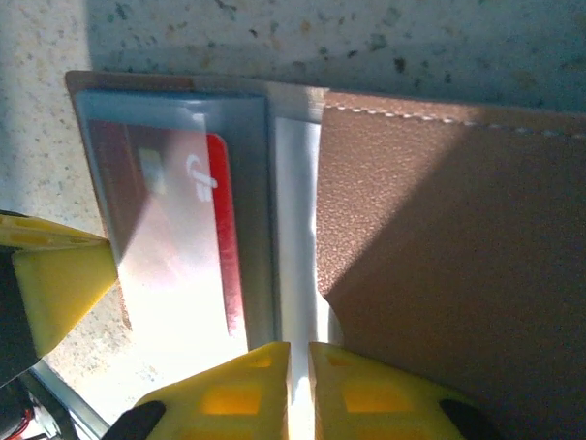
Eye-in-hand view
Q: which one is more distant the surface at (125, 148) or the surface at (48, 93)
A: the surface at (48, 93)
Q: Please compute the straight-line distance between the surface at (281, 283) and the surface at (269, 53). Round it.
A: 6 cm
Q: From this vantage point, how far off is the surface at (281, 283)? Round it.
A: 10 cm
Q: What's the depth to the surface at (213, 304)? Round it.
A: 10 cm
Q: Checking: how far is the surface at (269, 53) from my camera right now? Round it.
A: 8 cm
Q: Tell me the distance between the camera and the surface at (501, 154). Round it.
A: 6 cm
